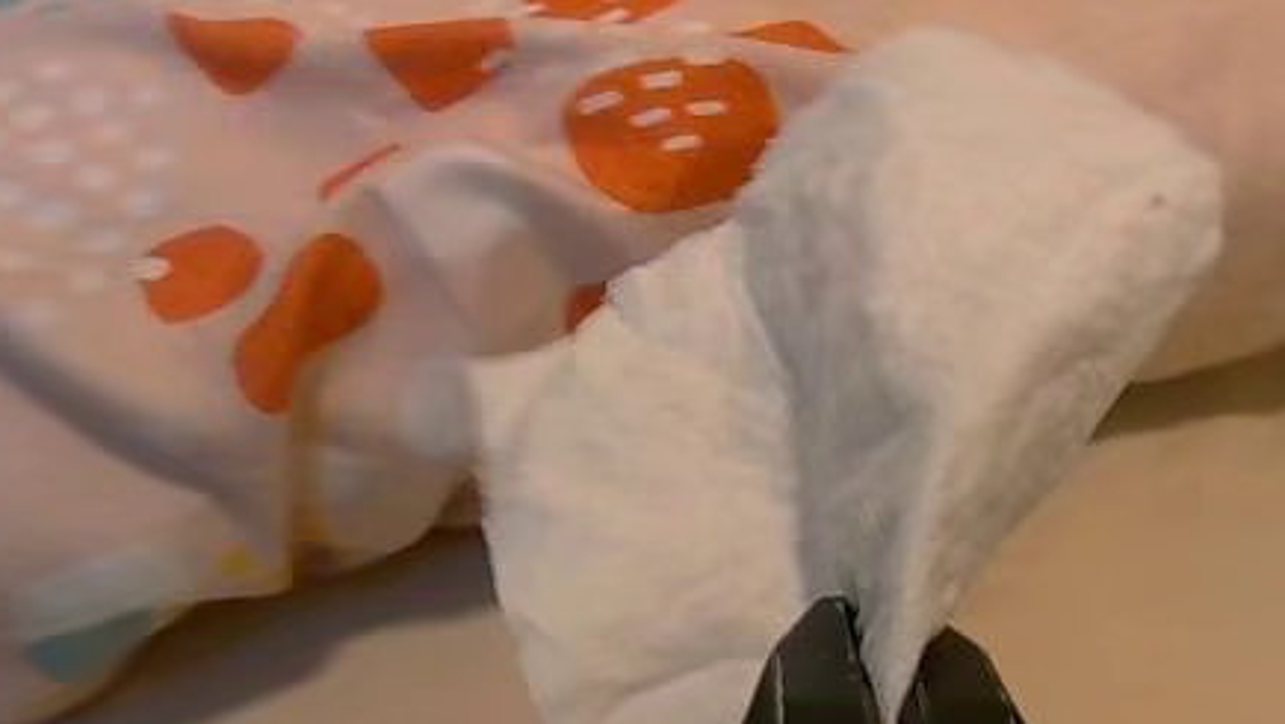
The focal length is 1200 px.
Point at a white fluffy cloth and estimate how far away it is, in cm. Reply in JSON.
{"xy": [819, 403], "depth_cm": 12.8}
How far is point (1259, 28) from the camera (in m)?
0.324
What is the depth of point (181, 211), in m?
0.259
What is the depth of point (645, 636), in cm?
13.1
